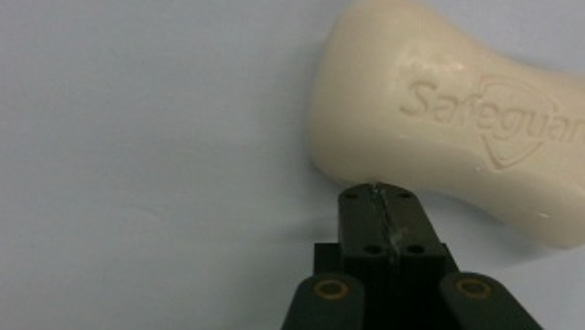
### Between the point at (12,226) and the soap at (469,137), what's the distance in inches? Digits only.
4.7

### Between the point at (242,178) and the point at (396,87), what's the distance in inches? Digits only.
1.9

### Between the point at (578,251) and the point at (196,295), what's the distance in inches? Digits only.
5.0

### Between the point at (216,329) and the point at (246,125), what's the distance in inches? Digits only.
2.3

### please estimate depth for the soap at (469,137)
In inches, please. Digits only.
4.2

